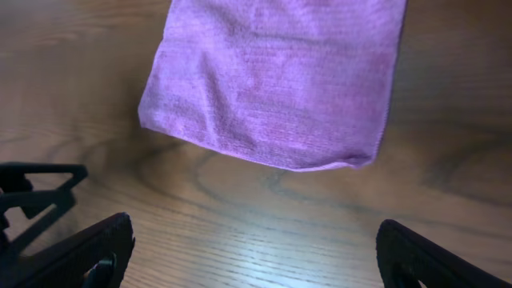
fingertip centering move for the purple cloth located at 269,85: Right: 0.6 inches, up: 0.5 inches.
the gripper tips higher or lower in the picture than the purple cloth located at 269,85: Lower.
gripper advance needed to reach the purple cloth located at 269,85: 8.0 inches.
